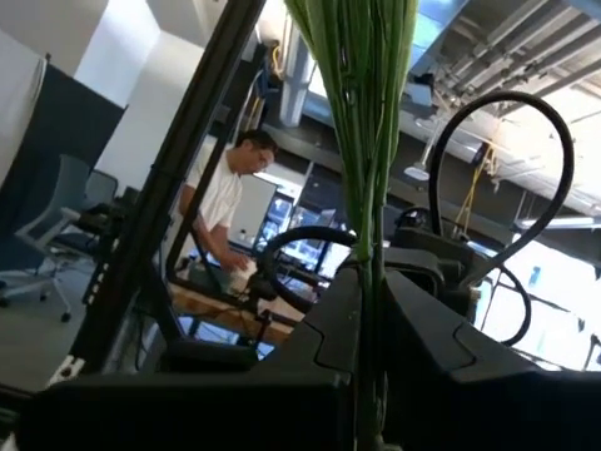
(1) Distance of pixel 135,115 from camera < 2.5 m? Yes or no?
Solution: No.
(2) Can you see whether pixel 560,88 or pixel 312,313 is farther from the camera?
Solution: Pixel 560,88.
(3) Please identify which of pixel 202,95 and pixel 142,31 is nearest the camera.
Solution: Pixel 202,95.
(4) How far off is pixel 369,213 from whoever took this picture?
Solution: 0.09 m.
